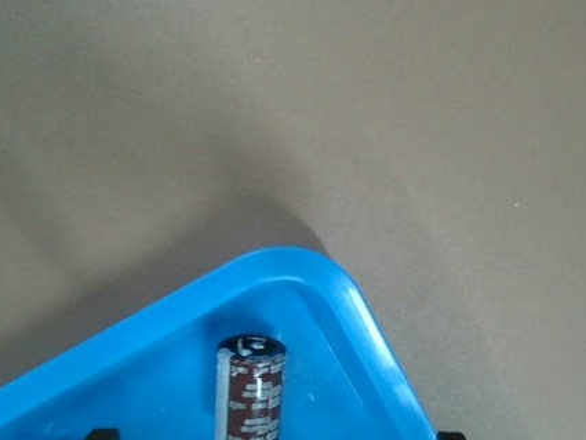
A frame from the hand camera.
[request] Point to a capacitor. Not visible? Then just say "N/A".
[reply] [250, 395]
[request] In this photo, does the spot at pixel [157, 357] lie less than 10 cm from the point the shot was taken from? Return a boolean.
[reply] false
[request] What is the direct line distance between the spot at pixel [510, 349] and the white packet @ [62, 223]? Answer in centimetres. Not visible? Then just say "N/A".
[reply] N/A
